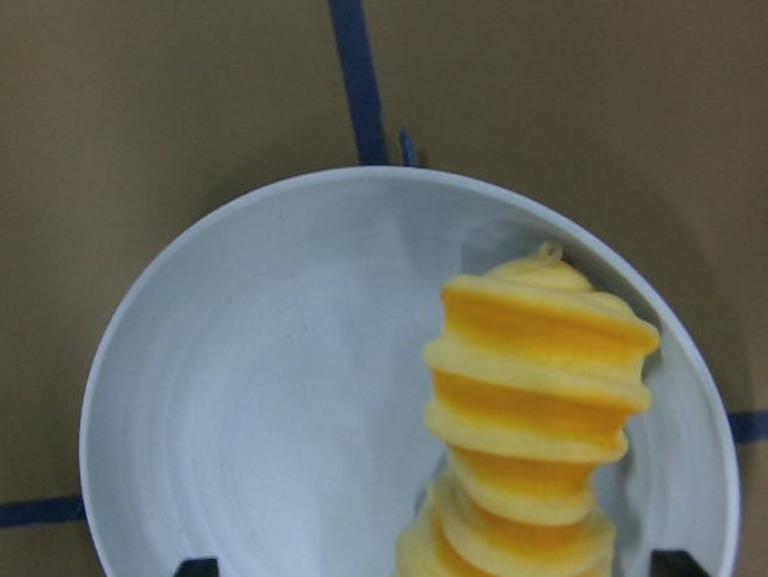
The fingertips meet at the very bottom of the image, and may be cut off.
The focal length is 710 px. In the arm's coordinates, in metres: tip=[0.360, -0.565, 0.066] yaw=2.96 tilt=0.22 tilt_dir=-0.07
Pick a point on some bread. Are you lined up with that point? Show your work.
Bread: at (527, 466)
Where the gripper would land: (446, 514)
Gap right in the image: about 0.022 m
Gap up in the image: about 0.015 m
Image right, in the arm's axes = (cos(yaw), sin(yaw)) = (cos(2.96), sin(2.96)) = (-0.984, 0.181)
Image up, in the arm's axes = (-sin(yaw), cos(yaw)) = (-0.181, -0.984)
Move = gap right * image right + gap up * image up = 0.022 * (-0.984, 0.181) + 0.015 * (-0.181, -0.984) = (-0.024, -0.011) m
New position = tip + move = (0.360, -0.565) + (-0.024, -0.011) = (0.336, -0.576) m
Length of the move = sqrt((-0.024)^2 + (-0.011)^2) = 0.026 m
Lined up (within 0.02 m)? 0.026 >= 0.02, so no
